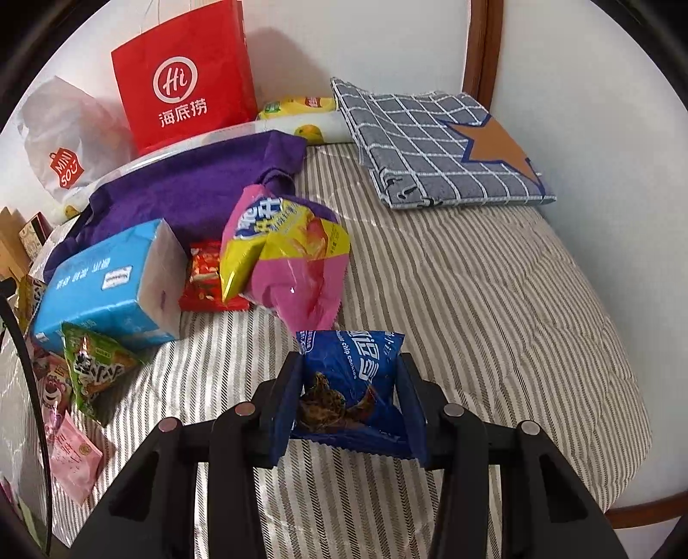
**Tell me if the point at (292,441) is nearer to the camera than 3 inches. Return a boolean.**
False

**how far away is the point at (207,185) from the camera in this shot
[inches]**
11.1 inches

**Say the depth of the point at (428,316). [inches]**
7.1 inches

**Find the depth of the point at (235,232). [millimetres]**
151 millimetres

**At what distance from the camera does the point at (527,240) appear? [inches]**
9.3 inches

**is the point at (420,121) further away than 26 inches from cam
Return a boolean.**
False

